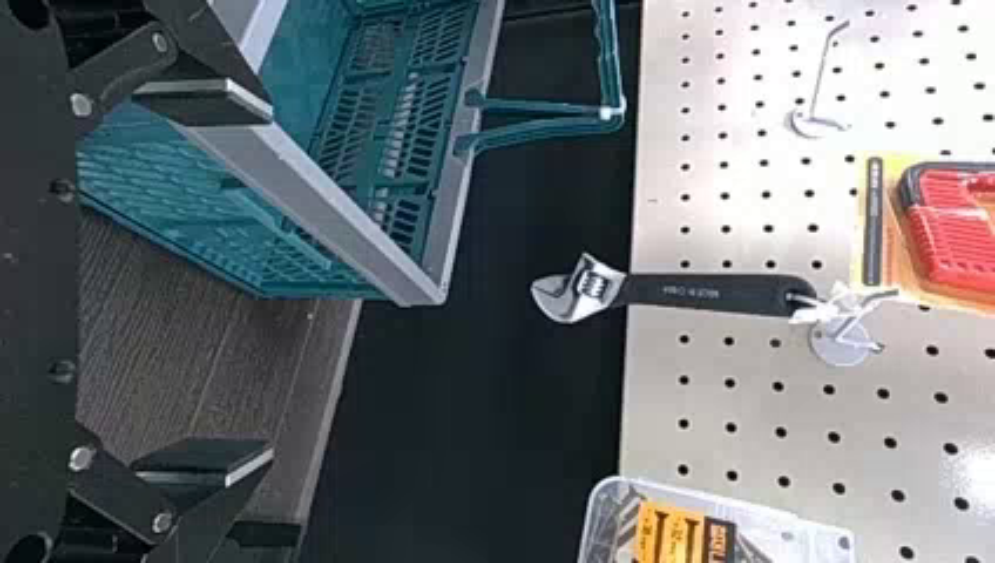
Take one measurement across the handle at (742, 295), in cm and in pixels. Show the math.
Physical size: about 11.7 cm
Edge pixels: (618, 295), (815, 295)
Size in the image = 815 - 618 = 197 px
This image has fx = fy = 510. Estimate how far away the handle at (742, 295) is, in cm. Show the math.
Depth = focal length * physical size / size in the image = 510 * 11.7 / 197 = 30.3 cm
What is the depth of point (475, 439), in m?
0.450
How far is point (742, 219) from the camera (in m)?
0.393
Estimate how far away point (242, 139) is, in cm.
19.8
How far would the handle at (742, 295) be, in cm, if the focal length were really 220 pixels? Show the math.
Depth = focal length * physical size / size in the image = 220 * 11.7 / 197 = 13.1 cm
